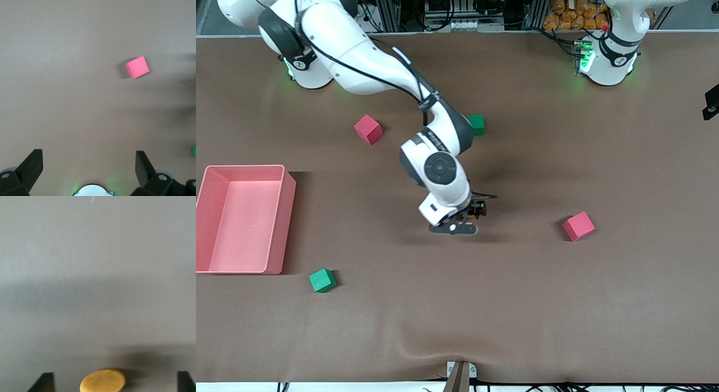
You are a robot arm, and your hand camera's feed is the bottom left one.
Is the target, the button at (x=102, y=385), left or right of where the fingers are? Left
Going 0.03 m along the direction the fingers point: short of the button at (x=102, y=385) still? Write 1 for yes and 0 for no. 0
